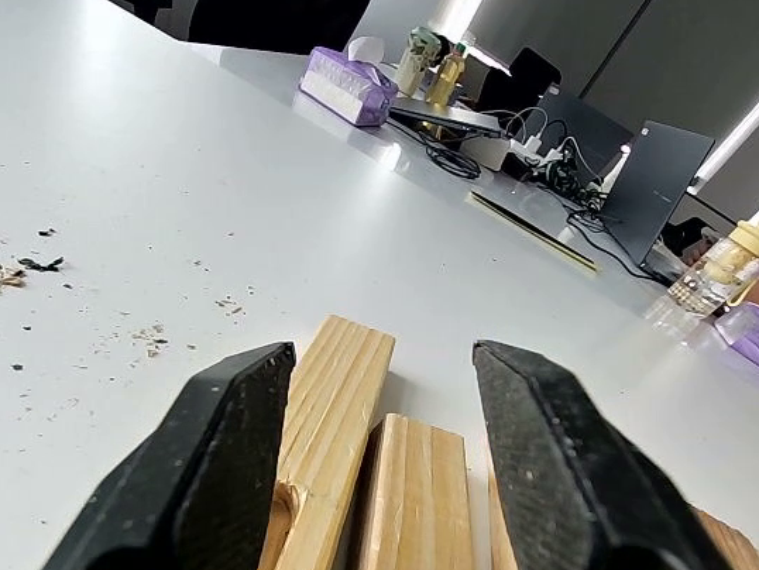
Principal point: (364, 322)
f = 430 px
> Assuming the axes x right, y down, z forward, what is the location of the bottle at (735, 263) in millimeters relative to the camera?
(573, -99, 675)
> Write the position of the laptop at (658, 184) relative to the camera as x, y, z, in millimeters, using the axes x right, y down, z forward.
(550, -273, 827)
